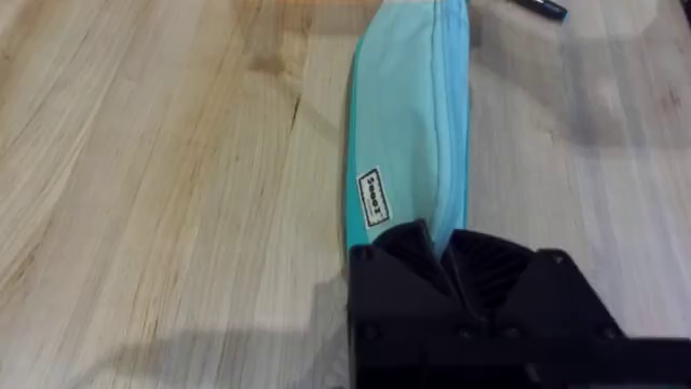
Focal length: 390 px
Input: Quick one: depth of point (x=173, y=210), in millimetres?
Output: 261 millimetres
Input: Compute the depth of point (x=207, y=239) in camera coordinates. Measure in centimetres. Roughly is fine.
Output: 26 centimetres
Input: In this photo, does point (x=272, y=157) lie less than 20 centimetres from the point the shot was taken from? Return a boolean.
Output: false
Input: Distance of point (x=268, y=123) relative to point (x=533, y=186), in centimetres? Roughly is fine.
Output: 21 centimetres
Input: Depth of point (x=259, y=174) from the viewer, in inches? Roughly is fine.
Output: 11 inches
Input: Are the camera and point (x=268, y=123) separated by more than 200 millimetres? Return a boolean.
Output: true
